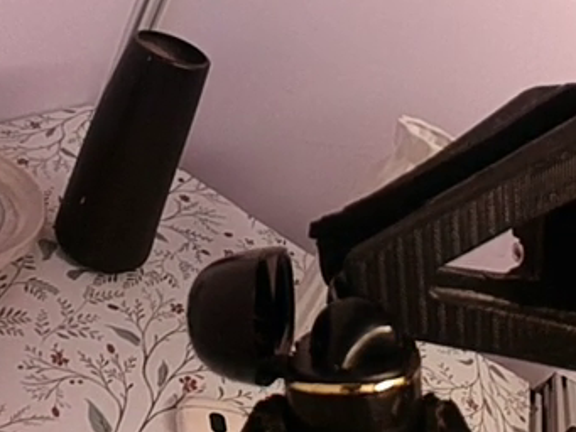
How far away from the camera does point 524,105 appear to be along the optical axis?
0.132 m

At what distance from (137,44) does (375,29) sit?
0.334 metres

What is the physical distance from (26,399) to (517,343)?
367mm

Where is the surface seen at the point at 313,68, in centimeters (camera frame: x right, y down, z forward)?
(3.1, -18.5, 70.6)

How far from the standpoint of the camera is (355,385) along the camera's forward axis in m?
0.079

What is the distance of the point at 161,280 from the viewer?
55.3 centimetres

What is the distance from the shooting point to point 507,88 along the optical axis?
62.0 cm

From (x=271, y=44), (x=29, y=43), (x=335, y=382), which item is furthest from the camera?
(x=271, y=44)

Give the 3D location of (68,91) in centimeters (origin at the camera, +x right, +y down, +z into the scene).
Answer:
(-29.9, -15.9, 73.0)

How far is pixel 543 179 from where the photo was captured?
98mm

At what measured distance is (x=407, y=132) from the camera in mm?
466

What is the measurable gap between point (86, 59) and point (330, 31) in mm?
330

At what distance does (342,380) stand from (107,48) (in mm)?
759

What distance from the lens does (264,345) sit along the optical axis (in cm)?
8.7

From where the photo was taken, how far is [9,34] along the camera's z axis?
1.875 ft

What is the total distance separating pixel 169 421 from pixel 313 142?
0.423 m

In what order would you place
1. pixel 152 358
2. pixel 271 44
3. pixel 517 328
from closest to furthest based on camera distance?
pixel 517 328, pixel 152 358, pixel 271 44

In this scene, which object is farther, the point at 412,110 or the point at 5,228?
the point at 412,110

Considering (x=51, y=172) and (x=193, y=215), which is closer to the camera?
(x=51, y=172)

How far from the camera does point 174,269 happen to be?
57.7 centimetres

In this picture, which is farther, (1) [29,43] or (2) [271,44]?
(2) [271,44]

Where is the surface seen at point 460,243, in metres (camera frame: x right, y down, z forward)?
(0.031, 0.006, 0.103)
